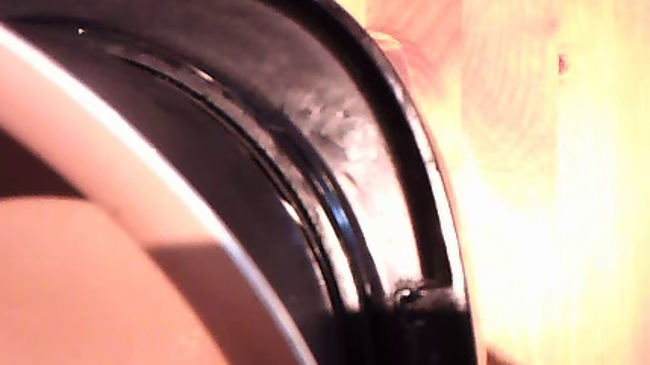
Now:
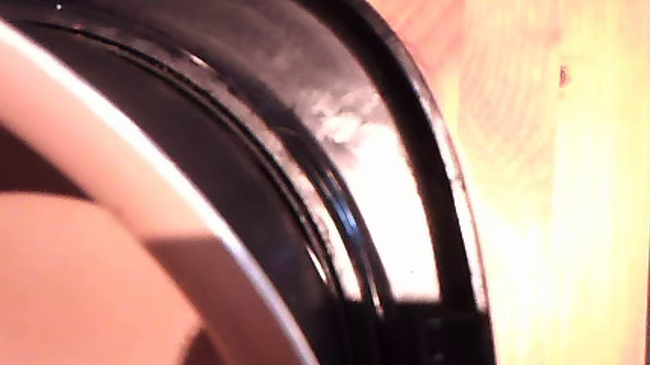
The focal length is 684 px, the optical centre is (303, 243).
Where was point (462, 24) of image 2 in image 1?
[461, 21]
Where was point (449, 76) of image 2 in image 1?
[451, 70]
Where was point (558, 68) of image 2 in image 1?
[556, 57]
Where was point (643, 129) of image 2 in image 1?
[642, 112]
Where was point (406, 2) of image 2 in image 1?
[406, 2]
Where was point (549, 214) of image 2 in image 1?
[554, 198]
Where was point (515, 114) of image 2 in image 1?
[517, 103]
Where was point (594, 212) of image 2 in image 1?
[598, 194]
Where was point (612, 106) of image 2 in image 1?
[612, 90]
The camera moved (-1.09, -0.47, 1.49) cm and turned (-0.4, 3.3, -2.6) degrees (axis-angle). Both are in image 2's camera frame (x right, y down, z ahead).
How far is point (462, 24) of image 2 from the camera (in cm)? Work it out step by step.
Same point in image 1: (461, 21)
Lens distortion: small
Corrected for the turn = (461, 21) rotated by (0.4, -3.3, 2.6) degrees = (430, 25)
Disparity in x = 430 − 462 = -32 px
Pixels from centre = 430 − 303 = 127 px
Depth = (focal length × move right − pixels from centre × move ahead) ÷ disparity = (684 × (-1.09) − 127 × 1.49) ÷ (-32) = (-745.56 − 189.23) ÷ (-32) = -934.79 ÷ (-32) = 29.2 cm
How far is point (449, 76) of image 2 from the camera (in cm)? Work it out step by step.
Same point in image 1: (451, 70)
Lens distortion: small
Corrected for the turn = (451, 70) rotated by (0.4, -3.3, 2.6) degrees = (418, 73)
Disparity in x = 418 − 449 = -31 px
Pixels from centre = 418 − 303 = 115 px
Depth = (focal length × move right − pixels from centre × move ahead) ÷ disparity = (684 × (-1.09) − 115 × 1.49) ÷ (-31) = (-745.56 − 171.35) ÷ (-31) = -916.91 ÷ (-31) = 29.6 cm
